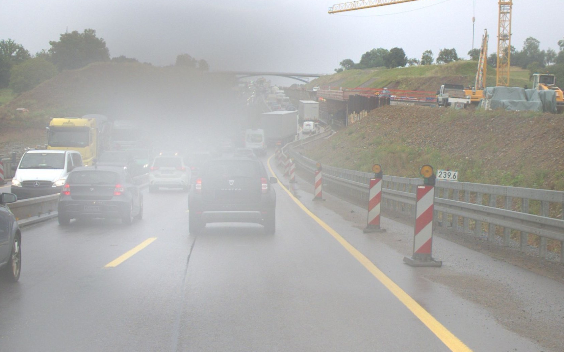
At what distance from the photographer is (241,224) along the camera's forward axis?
76.1 feet

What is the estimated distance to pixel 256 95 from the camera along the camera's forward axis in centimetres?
2305

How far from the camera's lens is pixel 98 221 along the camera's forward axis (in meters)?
26.1

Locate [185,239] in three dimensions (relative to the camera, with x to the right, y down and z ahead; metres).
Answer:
(-1.90, 1.25, 22.78)

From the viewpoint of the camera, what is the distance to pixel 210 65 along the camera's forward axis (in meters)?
23.0

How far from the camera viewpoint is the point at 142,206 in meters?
26.4

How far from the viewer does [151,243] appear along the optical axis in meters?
21.1

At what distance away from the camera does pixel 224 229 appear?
23.1m

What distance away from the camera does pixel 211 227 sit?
2298 cm

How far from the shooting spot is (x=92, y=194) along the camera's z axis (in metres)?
26.1
